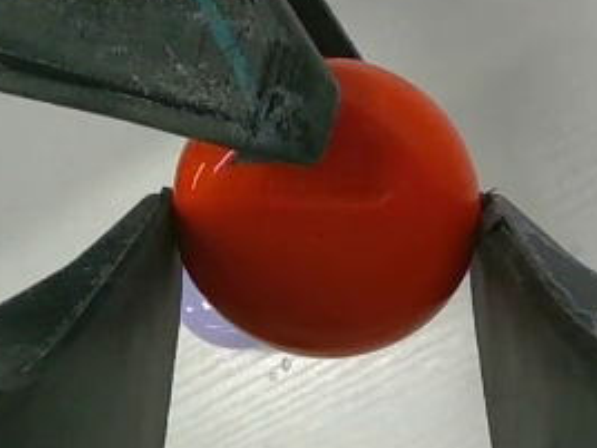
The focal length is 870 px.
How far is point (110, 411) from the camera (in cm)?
9.7
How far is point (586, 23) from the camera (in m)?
0.252
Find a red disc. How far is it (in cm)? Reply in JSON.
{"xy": [333, 255], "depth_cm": 12.8}
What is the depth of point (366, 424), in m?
0.243
